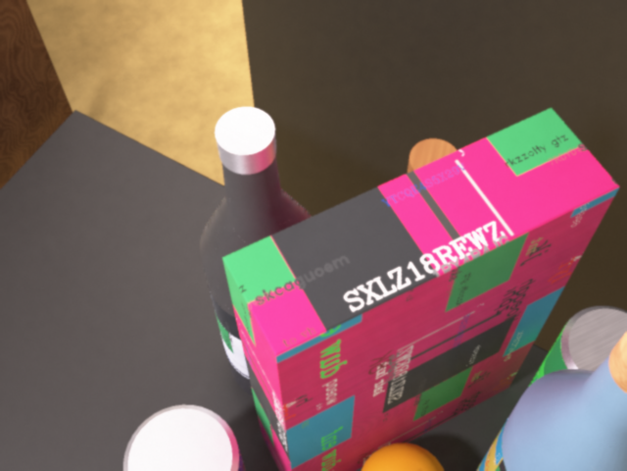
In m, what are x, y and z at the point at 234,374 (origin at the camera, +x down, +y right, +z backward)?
(0.109, -0.062, -0.649)

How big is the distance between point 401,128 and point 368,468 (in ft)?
1.864

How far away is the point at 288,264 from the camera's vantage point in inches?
15.34

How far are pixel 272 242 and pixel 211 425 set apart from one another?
18.9 cm

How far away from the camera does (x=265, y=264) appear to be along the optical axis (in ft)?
1.279

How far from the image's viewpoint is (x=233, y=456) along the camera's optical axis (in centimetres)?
52.5

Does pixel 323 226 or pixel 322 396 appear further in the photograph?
pixel 322 396

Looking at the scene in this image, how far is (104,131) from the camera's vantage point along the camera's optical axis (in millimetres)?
795

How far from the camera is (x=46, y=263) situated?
0.722 m

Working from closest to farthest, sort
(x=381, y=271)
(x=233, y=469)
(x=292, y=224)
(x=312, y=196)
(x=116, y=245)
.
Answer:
(x=381, y=271)
(x=292, y=224)
(x=233, y=469)
(x=116, y=245)
(x=312, y=196)

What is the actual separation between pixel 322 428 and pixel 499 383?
19.2 cm

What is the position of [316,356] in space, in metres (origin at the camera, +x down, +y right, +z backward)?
(0.058, 0.002, -0.392)

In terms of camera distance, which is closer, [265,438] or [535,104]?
[265,438]

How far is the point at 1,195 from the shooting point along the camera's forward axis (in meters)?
0.759

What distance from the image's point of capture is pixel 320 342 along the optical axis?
381 mm

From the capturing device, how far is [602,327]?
55.3 cm

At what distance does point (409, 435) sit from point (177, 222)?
28.1cm
